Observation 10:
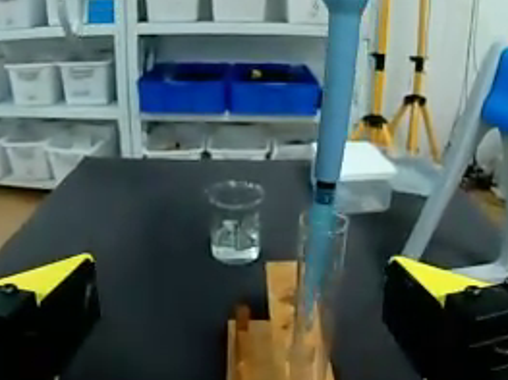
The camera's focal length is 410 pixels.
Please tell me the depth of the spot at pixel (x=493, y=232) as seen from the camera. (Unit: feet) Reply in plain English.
Around 1.7 feet.
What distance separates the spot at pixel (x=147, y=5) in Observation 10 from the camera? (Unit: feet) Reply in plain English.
Looks like 5.6 feet.
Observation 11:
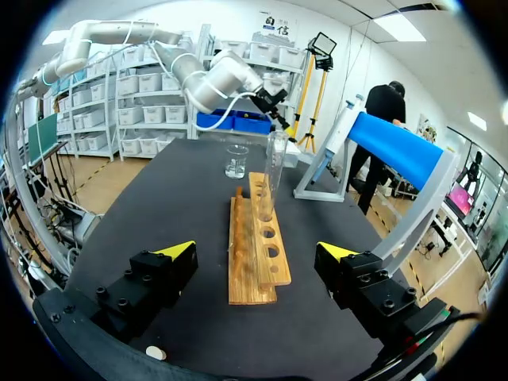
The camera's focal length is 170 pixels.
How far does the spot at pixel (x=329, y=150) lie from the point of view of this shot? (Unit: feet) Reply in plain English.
About 1.1 feet from the camera.
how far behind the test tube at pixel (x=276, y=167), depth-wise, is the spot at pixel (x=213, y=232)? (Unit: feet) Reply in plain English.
About 0.4 feet further away.
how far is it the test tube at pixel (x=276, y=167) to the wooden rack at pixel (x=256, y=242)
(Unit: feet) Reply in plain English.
Roughly 0.3 feet in a straight line.
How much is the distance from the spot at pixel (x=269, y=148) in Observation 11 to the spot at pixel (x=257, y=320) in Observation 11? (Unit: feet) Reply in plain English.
I get 0.8 feet.
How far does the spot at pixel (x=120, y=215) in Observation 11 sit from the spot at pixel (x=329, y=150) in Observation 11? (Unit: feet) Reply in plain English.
Around 1.6 feet.
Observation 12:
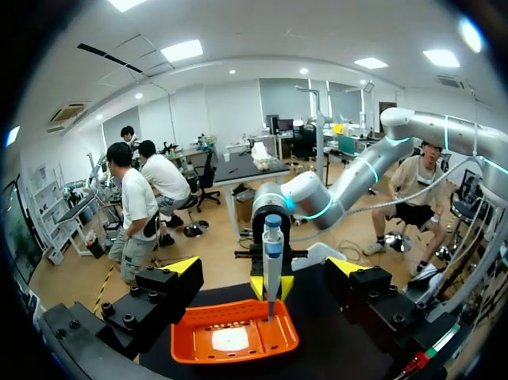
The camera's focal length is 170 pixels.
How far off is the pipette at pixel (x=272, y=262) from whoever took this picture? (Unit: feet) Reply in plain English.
I'd estimate 0.6 feet.
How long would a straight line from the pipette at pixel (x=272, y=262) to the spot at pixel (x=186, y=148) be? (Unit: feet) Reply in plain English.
Just about 15.0 feet.
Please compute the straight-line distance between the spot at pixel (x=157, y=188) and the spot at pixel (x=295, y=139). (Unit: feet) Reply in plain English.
It's about 10.0 feet.
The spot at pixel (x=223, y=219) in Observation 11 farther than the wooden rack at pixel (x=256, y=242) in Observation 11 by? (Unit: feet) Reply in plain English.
Close to 0.5 feet.
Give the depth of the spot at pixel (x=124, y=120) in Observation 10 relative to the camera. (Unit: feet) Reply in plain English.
The spot at pixel (x=124, y=120) in Observation 10 sits about 6.3 feet away.
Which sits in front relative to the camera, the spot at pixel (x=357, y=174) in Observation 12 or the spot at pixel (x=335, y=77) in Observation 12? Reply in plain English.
It looks like the spot at pixel (x=357, y=174) in Observation 12 is nearer.
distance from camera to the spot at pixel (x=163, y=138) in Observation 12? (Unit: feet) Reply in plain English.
Somewhere near 13.6 feet.
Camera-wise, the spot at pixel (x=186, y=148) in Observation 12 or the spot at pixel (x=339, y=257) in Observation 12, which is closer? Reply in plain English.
The closer one is the spot at pixel (x=339, y=257) in Observation 12.
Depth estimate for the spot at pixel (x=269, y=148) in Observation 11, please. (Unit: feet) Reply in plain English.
The depth is 0.6 feet.
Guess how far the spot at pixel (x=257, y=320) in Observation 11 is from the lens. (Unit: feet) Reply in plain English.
0.6 feet, roughly.
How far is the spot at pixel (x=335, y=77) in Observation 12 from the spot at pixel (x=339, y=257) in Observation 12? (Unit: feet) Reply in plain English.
17.1 feet or so.
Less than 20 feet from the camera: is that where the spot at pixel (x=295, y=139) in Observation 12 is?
yes
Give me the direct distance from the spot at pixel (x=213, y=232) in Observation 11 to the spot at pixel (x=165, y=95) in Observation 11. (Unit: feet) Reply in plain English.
My estimate is 7.9 feet.
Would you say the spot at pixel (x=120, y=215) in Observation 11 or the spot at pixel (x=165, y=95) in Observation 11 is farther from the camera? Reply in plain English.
The spot at pixel (x=165, y=95) in Observation 11.
